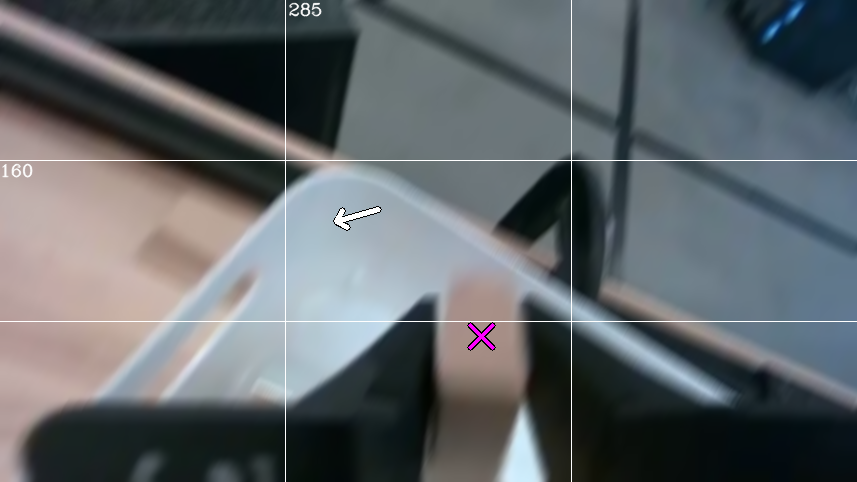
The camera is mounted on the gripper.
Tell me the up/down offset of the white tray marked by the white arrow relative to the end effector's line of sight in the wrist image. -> up 1.1 cm
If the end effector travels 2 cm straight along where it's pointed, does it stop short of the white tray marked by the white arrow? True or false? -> true
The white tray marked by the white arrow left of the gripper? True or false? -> true
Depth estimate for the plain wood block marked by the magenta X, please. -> 8.4 cm
